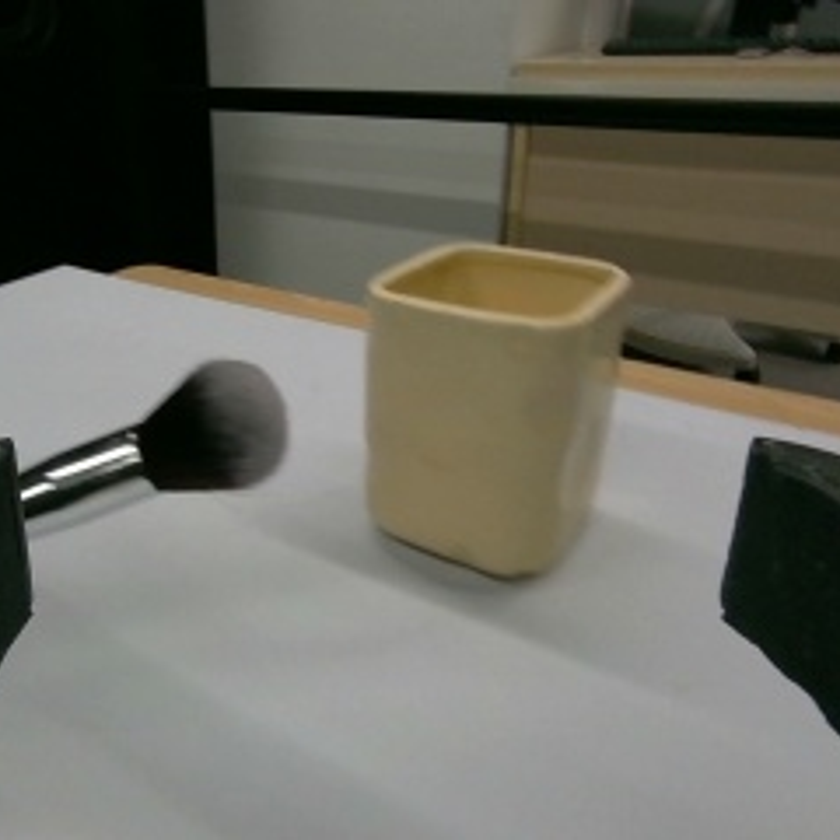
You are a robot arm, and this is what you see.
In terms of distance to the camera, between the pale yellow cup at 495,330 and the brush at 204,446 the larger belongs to the pale yellow cup.
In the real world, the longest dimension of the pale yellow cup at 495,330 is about 13.1 centimetres.
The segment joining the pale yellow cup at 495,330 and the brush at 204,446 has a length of 11.0 centimetres.
